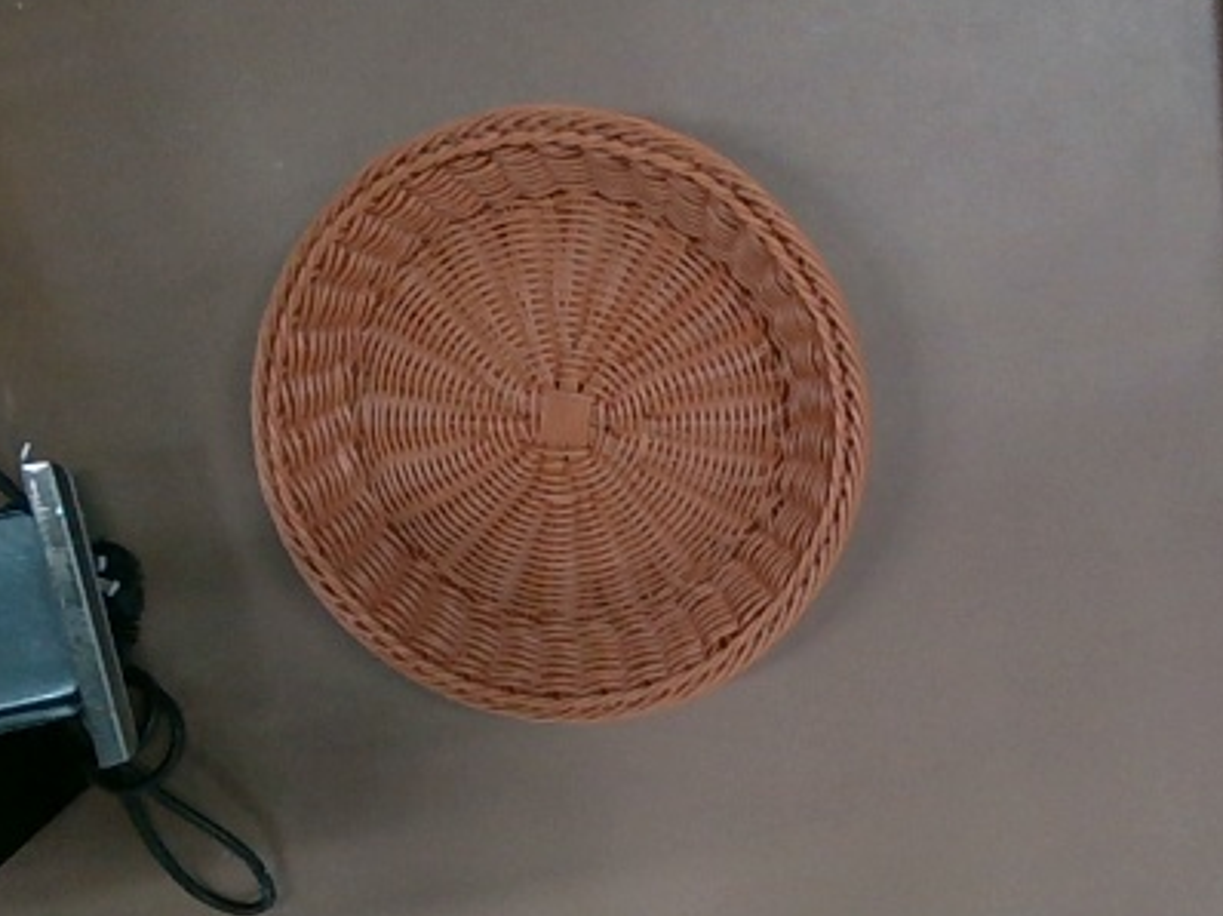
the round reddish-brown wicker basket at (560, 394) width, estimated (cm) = 29.3
